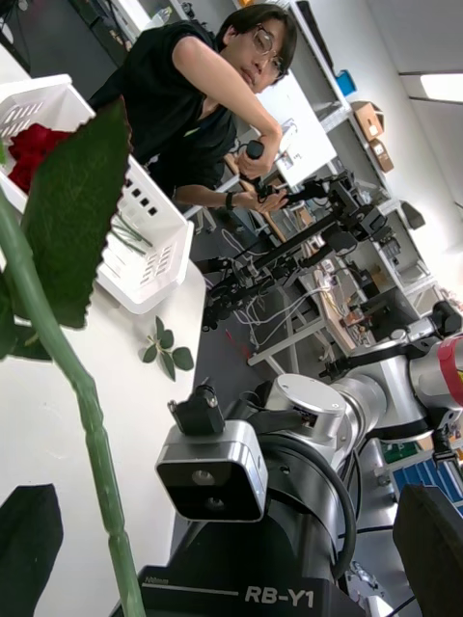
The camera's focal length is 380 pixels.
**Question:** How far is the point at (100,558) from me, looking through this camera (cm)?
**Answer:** 40.5 cm

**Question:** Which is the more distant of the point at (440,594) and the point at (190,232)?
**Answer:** The point at (190,232)

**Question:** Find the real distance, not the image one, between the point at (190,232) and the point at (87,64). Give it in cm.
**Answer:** 334.5 cm

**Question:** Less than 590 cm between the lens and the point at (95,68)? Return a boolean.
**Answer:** True

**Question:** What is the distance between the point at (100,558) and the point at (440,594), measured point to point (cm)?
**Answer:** 42.7 cm

